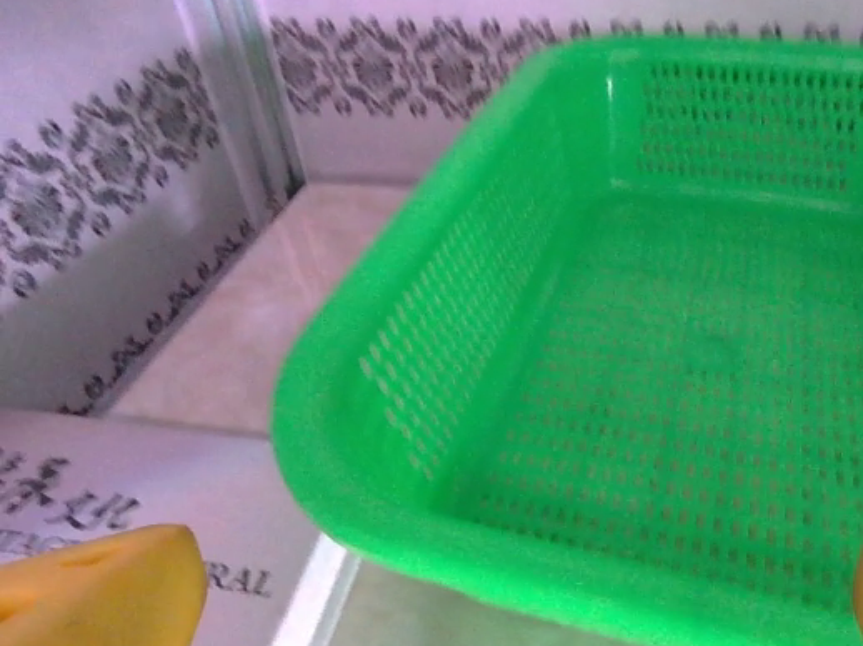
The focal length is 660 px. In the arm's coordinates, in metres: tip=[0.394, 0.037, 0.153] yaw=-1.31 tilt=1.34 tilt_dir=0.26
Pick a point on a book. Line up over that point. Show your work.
Book: pixel (84, 480)
Where the gripper would land: below the image
Error right in the image ~ -0.166 m
Error up in the image ~ 0.098 m
Image right, in the arm's axes = (cos(yaw), sin(yaw)) = (cos(-1.31), sin(-1.31)) = (0.258, -0.966)
Image up, in the arm's axes = (-sin(yaw), cos(yaw)) = (0.966, 0.258)
Move = error right * image right + error up * image up = -0.166 * (0.258, -0.966) + 0.098 * (0.966, 0.258) = (0.052, 0.186) m
Goal = tip + move = (0.394, 0.037) + (0.052, 0.186) = (0.446, 0.223) m
Length of the move = sqrt(0.052**2 + 0.186**2) = 0.193 m
Already lined up (within 0.02 m)? 0.193 >= 0.02, so no
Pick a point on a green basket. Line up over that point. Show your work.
Green basket: pixel (712, 317)
Where the gripper would land: below the image
Error right in the image ~ 0.098 m
Error up in the image ~ 0.222 m
Image right, in the arm's axes = (cos(yaw), sin(yaw)) = (cos(-1.31), sin(-1.31)) = (0.258, -0.966)
Image up, in the arm's axes = (-sin(yaw), cos(yaw)) = (0.966, 0.258)
Move = error right * image right + error up * image up = 0.098 * (0.258, -0.966) + 0.222 * (0.966, 0.258) = (0.240, -0.037) m
Goal = tip + move = (0.394, 0.037) + (0.240, -0.037) = (0.634, 0.000) m
Length of the move = sqrt(0.240**2 + (-0.037)**2) = 0.243 m
Already lined up (within 0.02 m)? 0.243 >= 0.02, so no
